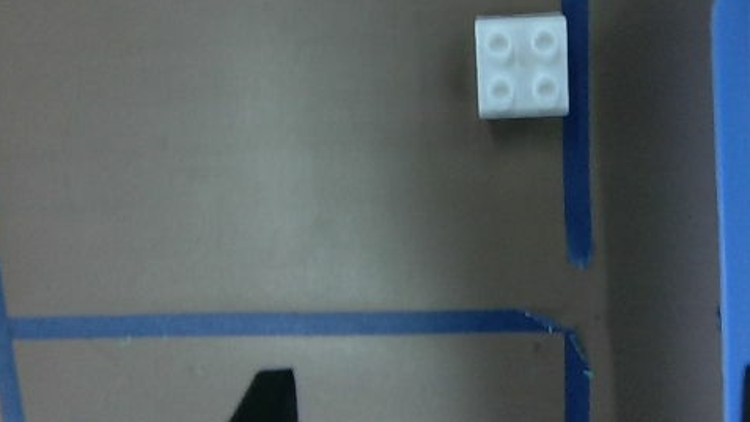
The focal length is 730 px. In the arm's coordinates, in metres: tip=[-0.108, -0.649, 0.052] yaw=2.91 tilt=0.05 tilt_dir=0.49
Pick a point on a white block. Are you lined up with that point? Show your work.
White block: pixel (519, 48)
Spot straight below the gripper: (510, 220)
Offset right in the picture ~ 0.004 m
Offset up in the picture ~ 0.067 m
Picture right, in the arm's axes = (cos(yaw), sin(yaw)) = (cos(2.91), sin(2.91)) = (-0.973, 0.230)
Picture up, in the arm's axes = (-sin(yaw), cos(yaw)) = (-0.230, -0.973)
Move = offset right * picture right + offset up * picture up = 0.004 * (-0.973, 0.230) + 0.067 * (-0.230, -0.973) = (-0.019, -0.064) m
Goal = tip + move = (-0.108, -0.649) + (-0.019, -0.064) = (-0.127, -0.713) m
Length of the move = sqrt((-0.019)**2 + (-0.064)**2) = 0.067 m
Lined up (within 0.02 m)? 0.067 >= 0.02, so no
